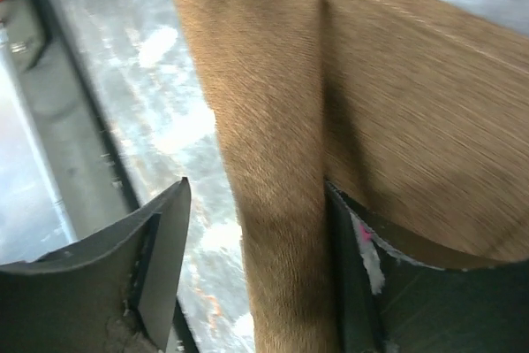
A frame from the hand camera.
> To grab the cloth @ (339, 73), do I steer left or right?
right
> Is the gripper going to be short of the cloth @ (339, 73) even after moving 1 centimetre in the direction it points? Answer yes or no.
yes
